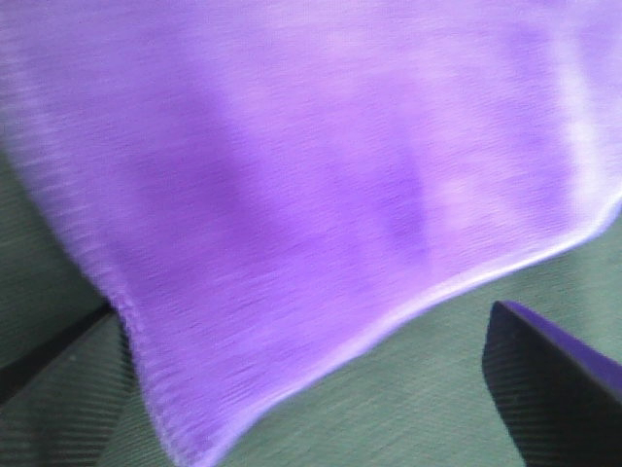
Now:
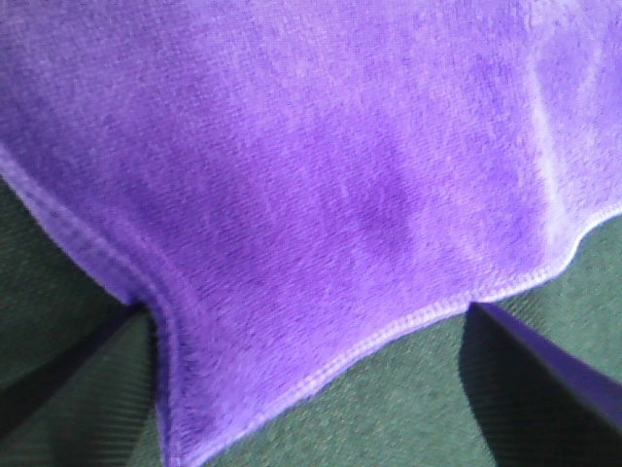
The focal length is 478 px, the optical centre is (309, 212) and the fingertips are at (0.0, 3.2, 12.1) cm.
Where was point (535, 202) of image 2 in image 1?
[568, 168]
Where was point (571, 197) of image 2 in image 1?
[605, 163]
